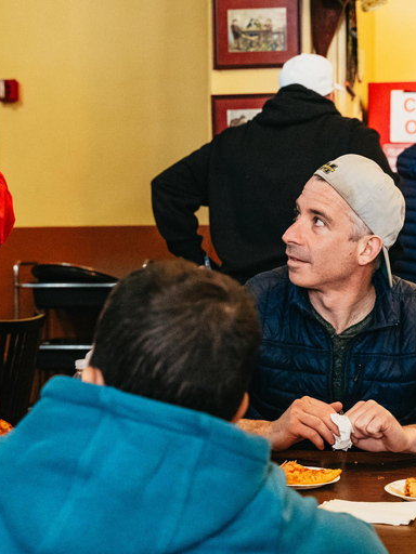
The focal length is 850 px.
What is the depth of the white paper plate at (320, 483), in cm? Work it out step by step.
Edges: (288, 480), (339, 480)
Actual size ~ 9.3 cm
Size in the image = 339 - 288 = 51 px
Depth = focal length * actual size / size in the image = 850 * 9.3 / 51 = 155.0 cm
